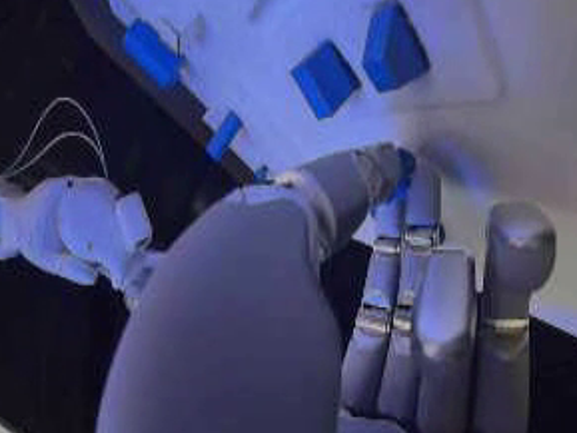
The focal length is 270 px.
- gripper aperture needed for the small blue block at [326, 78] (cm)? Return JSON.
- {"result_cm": 2.0}
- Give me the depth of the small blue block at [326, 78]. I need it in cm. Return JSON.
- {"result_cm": 9.6}
